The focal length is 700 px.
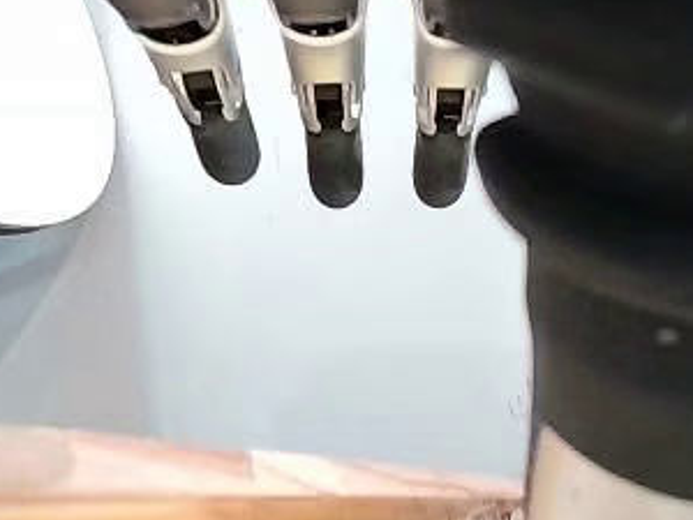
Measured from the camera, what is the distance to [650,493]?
0.063 meters

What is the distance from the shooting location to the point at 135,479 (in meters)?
0.095

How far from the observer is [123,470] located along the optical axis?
95mm

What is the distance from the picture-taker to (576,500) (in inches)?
2.73

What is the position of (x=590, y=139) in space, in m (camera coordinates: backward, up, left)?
(-0.057, 0.010, -0.020)

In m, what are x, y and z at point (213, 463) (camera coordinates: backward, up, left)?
(-0.102, -0.030, 0.020)

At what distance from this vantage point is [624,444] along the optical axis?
62 millimetres

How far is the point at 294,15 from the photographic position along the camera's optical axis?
0.133 metres

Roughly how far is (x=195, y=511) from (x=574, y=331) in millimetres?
64

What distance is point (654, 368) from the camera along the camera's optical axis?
0.057m

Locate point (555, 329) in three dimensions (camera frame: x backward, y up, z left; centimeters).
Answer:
(-6.5, -0.7, -2.0)

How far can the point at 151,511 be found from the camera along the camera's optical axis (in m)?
0.095

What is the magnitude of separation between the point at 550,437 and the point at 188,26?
0.095 m

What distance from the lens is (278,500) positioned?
110 mm
